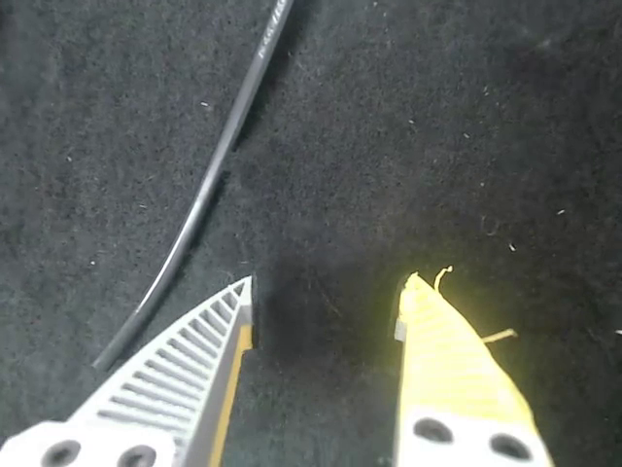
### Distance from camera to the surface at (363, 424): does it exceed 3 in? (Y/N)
Y

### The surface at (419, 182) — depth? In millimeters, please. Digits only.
136

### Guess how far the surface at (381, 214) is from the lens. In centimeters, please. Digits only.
14

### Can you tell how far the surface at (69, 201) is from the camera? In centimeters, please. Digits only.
15

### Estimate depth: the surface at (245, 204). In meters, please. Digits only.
0.14

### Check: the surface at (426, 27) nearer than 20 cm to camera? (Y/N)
Y

